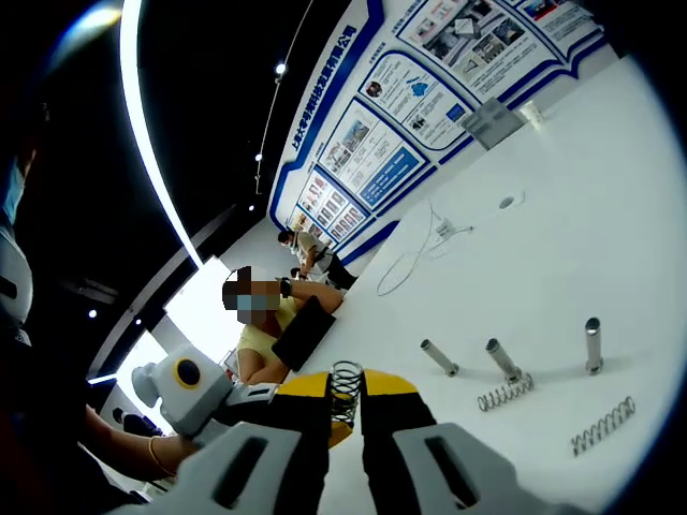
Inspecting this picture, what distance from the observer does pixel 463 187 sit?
2.311ft

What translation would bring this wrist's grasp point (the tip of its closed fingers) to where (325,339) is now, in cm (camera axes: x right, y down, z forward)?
(-7.1, 17.0, 55.2)

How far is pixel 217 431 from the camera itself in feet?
0.382

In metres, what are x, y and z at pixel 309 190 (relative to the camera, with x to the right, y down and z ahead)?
(-0.609, -1.212, 3.481)

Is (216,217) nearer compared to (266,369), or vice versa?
(266,369)

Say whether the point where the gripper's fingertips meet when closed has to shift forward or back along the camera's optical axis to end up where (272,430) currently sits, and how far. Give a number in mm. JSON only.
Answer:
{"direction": "back", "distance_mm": 75}

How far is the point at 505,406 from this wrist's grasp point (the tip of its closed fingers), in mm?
141

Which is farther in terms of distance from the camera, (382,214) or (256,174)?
(256,174)

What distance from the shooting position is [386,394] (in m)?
0.080

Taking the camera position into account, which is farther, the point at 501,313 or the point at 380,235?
the point at 380,235

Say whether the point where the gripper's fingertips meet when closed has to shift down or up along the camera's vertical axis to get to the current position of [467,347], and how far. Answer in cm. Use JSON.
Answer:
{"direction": "down", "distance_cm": 3.4}

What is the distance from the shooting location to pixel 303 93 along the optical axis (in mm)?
2138

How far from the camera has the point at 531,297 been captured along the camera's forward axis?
18.5 cm

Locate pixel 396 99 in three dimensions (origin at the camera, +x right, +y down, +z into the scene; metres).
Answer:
(0.475, -1.603, 1.710)

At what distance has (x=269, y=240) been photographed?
4.916 meters

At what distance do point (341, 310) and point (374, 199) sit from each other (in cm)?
238.0

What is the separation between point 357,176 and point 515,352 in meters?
2.872

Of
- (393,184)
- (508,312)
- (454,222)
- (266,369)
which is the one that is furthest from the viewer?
(393,184)

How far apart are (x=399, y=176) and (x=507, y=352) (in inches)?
100.27

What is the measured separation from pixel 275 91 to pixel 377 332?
10.044 ft

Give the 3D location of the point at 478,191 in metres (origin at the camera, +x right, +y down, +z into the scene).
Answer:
(0.380, -0.214, 0.552)

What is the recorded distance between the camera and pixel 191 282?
3867 mm

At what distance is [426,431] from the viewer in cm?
5.1

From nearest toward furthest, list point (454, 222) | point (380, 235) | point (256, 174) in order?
1. point (454, 222)
2. point (380, 235)
3. point (256, 174)

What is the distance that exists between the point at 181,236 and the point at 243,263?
207.8cm

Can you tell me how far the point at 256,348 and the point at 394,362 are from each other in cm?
59.8

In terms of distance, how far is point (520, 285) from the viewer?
0.214 meters
